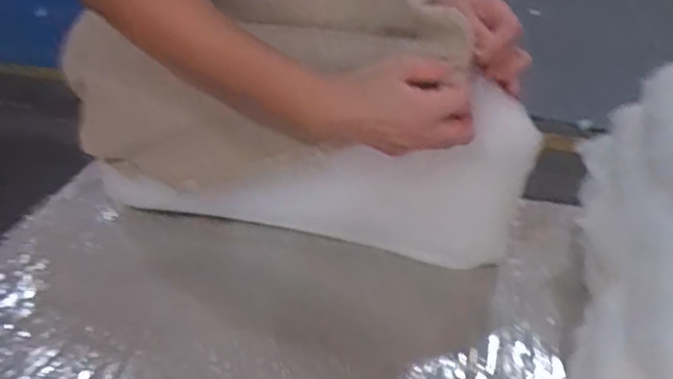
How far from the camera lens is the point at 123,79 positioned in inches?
26.38

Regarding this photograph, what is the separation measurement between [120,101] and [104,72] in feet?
0.124

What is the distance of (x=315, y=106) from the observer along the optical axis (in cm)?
61.1

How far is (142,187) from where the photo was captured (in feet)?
2.389

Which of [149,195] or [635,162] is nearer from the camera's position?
[635,162]

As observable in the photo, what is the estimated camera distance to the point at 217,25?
552 millimetres

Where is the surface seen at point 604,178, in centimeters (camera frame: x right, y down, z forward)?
(27.4, -1.1, 63.8)

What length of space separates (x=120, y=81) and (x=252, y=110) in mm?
153

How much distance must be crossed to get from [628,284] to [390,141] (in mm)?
248

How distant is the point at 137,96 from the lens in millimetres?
684

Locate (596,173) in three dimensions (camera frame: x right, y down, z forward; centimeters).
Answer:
(27.4, -1.7, 65.5)

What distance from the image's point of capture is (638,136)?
0.604m

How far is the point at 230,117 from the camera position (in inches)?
25.90

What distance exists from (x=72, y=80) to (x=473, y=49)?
1.507 feet

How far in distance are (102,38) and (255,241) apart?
0.931 feet

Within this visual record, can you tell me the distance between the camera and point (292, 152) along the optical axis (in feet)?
2.169

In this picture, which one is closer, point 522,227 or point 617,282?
point 617,282

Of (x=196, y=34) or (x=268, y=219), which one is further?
(x=268, y=219)

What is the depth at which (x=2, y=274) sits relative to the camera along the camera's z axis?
670 millimetres

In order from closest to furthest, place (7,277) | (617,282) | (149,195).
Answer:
1. (617,282)
2. (7,277)
3. (149,195)

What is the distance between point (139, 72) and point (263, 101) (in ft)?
0.442

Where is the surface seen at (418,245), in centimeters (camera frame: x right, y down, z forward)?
(9.4, 6.4, 72.0)

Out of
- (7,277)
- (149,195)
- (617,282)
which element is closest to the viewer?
(617,282)
